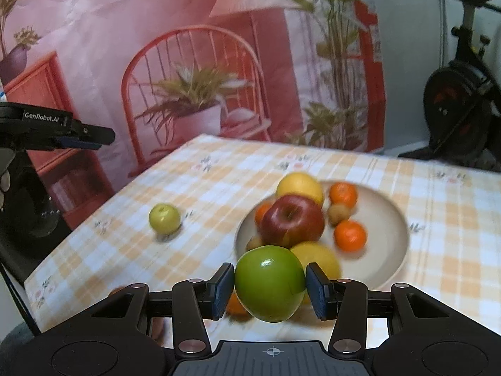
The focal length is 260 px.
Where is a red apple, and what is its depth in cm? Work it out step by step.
Pixel: (293, 221)
Edges: (257, 229), (322, 212)
Size in pixels = √((322 - 257)² + (229 - 212)²) = 67 px
Real size ≈ 7.1 cm
Distance = focal length × real size / size in pixels = 260 × 7.1 / 67 = 27.6 cm
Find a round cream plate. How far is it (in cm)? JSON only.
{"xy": [388, 239], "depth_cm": 27.7}
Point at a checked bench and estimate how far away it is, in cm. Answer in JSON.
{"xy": [459, 243], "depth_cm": 25.1}
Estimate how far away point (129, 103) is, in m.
0.60
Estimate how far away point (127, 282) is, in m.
0.31
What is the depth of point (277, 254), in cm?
13.1
